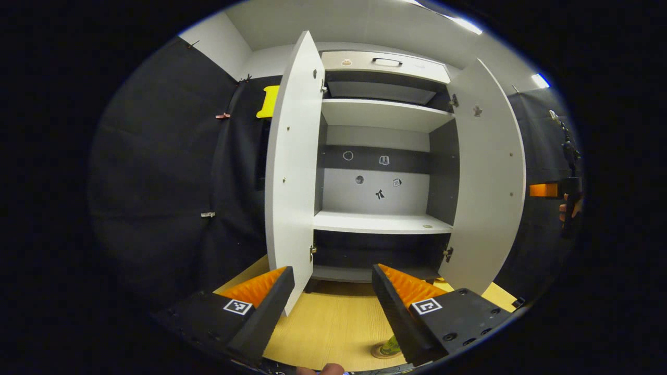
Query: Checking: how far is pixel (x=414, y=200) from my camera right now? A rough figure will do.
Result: 72 centimeters.
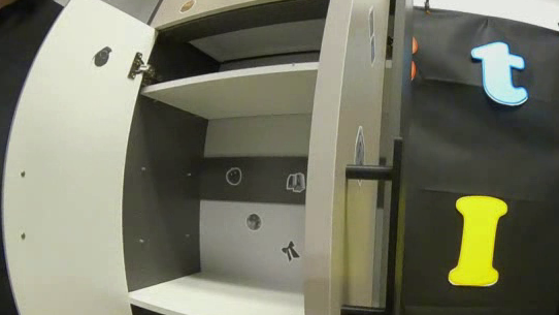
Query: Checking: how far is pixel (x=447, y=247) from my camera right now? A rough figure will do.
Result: 84 centimeters.
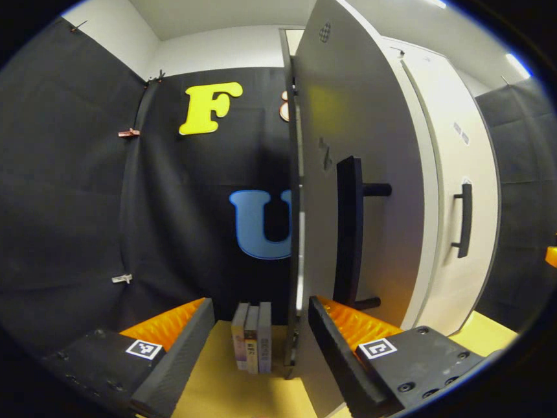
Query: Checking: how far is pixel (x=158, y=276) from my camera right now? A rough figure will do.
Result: 73 centimeters.
